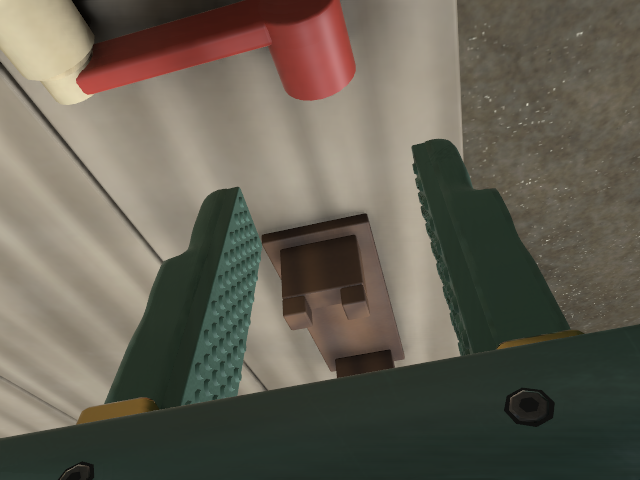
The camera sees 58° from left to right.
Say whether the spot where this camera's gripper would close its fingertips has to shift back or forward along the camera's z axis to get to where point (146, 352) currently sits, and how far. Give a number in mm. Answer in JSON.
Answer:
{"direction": "back", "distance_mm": 51}

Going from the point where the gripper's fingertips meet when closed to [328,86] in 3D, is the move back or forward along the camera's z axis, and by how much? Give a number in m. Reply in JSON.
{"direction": "forward", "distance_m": 0.020}

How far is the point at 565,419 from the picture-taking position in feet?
0.181

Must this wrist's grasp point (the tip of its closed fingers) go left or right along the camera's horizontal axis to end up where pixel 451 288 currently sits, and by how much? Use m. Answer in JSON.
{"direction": "right", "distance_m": 0.020}

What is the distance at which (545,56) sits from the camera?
3.673 feet

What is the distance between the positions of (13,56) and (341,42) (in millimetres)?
91

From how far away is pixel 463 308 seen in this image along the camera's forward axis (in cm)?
9.0

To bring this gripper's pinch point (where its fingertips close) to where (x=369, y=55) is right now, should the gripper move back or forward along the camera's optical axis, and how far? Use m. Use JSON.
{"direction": "forward", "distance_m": 0.040}

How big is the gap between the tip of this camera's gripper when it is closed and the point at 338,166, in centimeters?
8.4

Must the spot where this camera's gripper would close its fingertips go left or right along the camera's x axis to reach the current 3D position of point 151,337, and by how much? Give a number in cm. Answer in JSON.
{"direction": "left", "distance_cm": 3.4}

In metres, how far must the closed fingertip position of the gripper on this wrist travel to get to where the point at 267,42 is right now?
0.050

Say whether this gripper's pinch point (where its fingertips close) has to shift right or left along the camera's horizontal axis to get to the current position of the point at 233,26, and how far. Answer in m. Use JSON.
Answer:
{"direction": "left", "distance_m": 0.028}

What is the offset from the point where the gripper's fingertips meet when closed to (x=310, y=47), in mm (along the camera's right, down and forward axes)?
(-6, -43, 8)

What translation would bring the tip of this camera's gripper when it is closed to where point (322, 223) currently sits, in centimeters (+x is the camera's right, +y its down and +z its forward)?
(-0.2, 0.4, 10.8)

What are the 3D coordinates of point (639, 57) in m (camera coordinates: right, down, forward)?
(0.636, -0.363, 1.139)

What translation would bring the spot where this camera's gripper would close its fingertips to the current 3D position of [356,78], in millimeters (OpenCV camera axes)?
(9, -45, 47)

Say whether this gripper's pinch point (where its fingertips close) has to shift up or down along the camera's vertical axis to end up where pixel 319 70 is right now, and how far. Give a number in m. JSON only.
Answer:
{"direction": "up", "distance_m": 0.038}

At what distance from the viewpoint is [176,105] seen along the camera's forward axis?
20.3 cm
